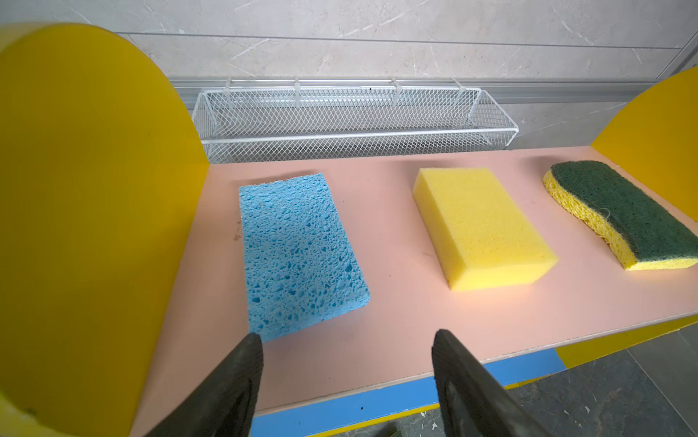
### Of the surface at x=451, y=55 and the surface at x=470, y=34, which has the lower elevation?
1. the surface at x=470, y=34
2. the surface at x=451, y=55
2

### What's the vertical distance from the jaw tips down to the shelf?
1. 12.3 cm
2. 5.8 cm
2

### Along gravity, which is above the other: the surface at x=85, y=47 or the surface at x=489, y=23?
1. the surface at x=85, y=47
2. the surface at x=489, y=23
1

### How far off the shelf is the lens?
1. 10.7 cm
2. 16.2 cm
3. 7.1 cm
2

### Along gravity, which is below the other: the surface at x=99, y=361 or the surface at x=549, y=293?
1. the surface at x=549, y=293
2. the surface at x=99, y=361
1

